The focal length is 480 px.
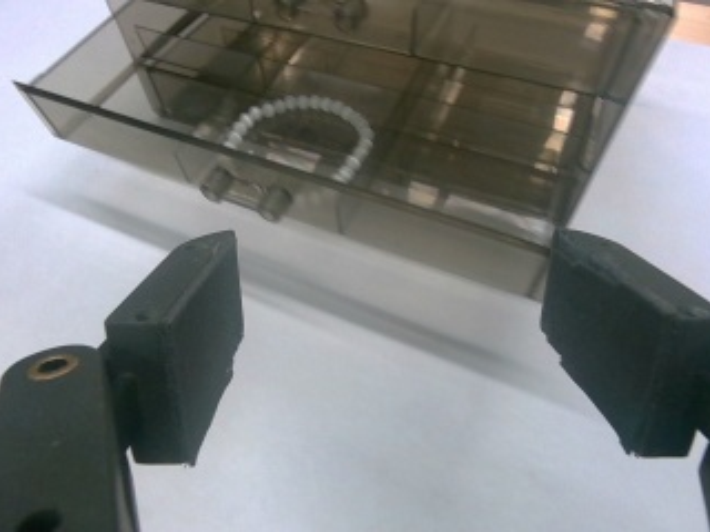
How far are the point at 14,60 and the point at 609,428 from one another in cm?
40.6

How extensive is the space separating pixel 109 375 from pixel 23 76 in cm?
33.3

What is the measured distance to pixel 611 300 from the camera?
0.268ft

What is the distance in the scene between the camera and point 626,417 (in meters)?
0.078

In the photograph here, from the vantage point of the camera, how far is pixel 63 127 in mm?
213

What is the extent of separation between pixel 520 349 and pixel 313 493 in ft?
0.317

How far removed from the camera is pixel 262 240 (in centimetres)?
22.9

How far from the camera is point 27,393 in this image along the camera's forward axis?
62 millimetres

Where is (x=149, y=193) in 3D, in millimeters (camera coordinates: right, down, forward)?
(-105, -37, 248)

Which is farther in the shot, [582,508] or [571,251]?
[582,508]

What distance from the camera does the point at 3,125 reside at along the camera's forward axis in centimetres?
28.3

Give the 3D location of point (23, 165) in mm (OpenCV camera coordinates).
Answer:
(-182, -55, 264)

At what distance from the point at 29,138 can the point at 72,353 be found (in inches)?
10.46

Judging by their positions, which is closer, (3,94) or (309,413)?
(309,413)

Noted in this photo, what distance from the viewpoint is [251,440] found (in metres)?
0.176

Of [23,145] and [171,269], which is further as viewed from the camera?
[23,145]

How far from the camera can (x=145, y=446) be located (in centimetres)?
7.4

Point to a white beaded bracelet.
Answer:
(300, 127)
